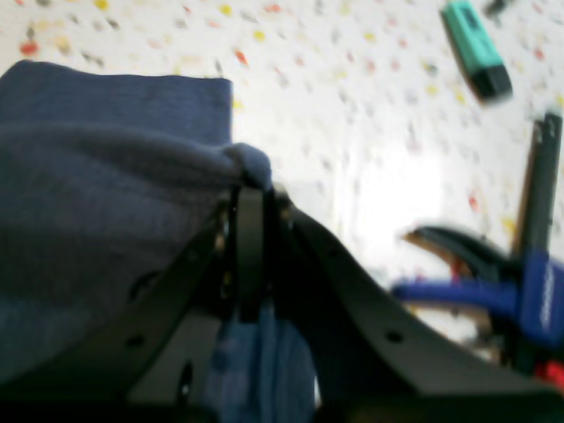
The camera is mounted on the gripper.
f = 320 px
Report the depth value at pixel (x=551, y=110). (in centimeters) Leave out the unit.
29.6
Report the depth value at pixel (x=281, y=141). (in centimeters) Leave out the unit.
25.0
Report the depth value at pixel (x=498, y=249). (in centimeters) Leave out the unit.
23.4
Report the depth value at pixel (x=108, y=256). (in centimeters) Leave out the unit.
16.6
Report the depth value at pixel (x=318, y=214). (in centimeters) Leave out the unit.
23.8
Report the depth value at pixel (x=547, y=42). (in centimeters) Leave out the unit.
32.0
